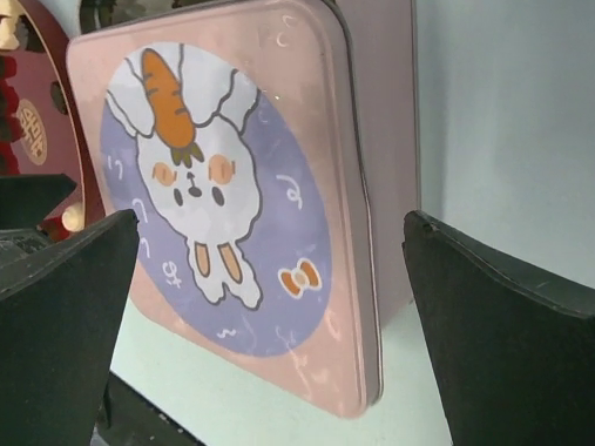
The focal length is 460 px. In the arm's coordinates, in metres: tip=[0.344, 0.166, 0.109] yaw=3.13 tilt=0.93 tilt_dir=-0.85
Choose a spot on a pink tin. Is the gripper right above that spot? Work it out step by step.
Pink tin: at (248, 114)
Where the gripper would land: (320, 198)
Offset right in the image ≈ -0.033 m
Offset up in the image ≈ 0.029 m
Image right, in the arm's axes = (cos(yaw), sin(yaw)) = (cos(3.13), sin(3.13)) = (-1.000, 0.012)
Image up, in the arm's axes = (-sin(yaw), cos(yaw)) = (-0.012, -1.000)
Move = offset right * image right + offset up * image up = -0.033 * (-1.000, 0.012) + 0.029 * (-0.012, -1.000) = (0.033, -0.029) m
Target = tip + move = (0.344, 0.166) + (0.033, -0.029) = (0.377, 0.137) m
Distance to move = sqrt(0.033^2 + (-0.029)^2) = 0.044 m
Lined up (within 0.02 m)? 0.044 >= 0.02, so no
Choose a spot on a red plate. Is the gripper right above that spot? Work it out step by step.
Red plate: at (47, 146)
Where the gripper would land: (320, 198)
Offset right in the image ≈ -0.385 m
Offset up in the image ≈ -0.040 m (measured parallel to the ground, though from here the point appears above the landing spot)
Image right, in the arm's axes = (cos(yaw), sin(yaw)) = (cos(3.13), sin(3.13)) = (-1.000, 0.012)
Image up, in the arm's axes = (-sin(yaw), cos(yaw)) = (-0.012, -1.000)
Move = offset right * image right + offset up * image up = -0.385 * (-1.000, 0.012) + (-0.040) * (-0.012, -1.000) = (0.385, 0.035) m
Target = tip + move = (0.344, 0.166) + (0.385, 0.035) = (0.729, 0.201) m
Distance to move = sqrt(0.385^2 + 0.035^2) = 0.387 m
Lined up (within 0.02 m)? 0.387 >= 0.02, so no
